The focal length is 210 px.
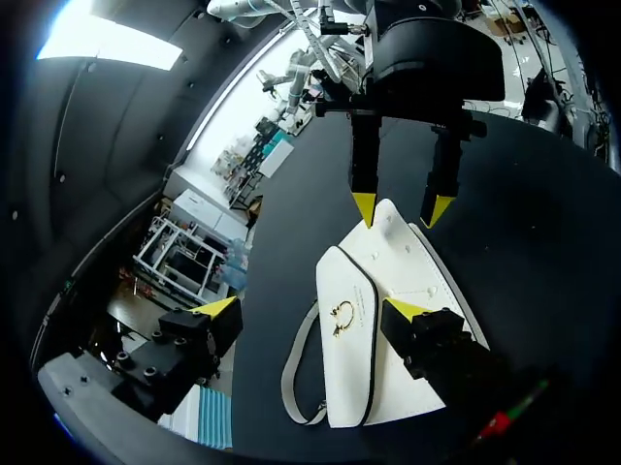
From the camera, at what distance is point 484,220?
6.08 inches

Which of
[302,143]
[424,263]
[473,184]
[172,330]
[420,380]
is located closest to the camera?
[172,330]

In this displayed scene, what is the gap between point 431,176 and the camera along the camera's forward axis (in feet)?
0.51

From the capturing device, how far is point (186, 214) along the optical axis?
4.21 meters

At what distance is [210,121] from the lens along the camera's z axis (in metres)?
4.62

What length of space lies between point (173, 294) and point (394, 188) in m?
3.56

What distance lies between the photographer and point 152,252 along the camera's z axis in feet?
9.96

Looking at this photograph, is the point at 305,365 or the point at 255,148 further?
the point at 255,148

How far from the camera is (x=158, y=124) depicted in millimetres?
3128

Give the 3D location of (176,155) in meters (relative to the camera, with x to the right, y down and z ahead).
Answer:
(-3.740, -2.097, 4.569)

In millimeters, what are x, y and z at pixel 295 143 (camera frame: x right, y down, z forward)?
(-116, -683, 1515)

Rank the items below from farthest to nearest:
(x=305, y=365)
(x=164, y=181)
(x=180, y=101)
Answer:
(x=164, y=181)
(x=180, y=101)
(x=305, y=365)

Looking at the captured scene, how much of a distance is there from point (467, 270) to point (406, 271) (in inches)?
2.80

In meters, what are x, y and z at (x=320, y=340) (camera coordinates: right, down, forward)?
(0.014, 0.151, 0.253)

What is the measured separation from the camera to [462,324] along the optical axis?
0.198 feet

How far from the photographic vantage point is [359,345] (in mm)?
142

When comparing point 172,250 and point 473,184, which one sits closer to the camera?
point 473,184

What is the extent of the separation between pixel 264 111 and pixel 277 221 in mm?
5164

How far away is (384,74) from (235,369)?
0.56 meters

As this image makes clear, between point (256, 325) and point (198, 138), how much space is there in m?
6.10

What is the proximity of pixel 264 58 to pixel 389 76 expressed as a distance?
6.21 metres

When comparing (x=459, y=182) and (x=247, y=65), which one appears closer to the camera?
(x=459, y=182)

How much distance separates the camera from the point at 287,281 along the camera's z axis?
42.2 cm
